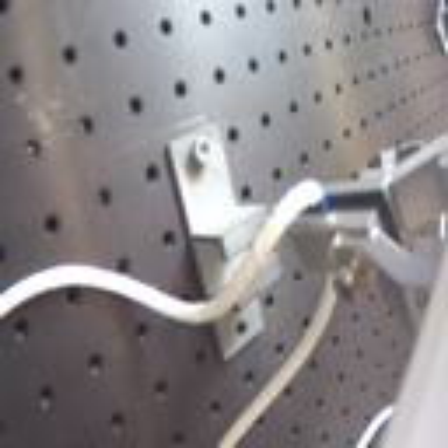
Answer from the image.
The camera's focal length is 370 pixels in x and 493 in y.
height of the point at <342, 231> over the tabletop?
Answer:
8.5 centimetres
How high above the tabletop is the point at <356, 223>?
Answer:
9.1 centimetres
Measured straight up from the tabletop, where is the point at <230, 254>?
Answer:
2.8 centimetres
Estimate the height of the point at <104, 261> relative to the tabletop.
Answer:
0.0 centimetres
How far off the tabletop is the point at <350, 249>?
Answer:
9.1 centimetres
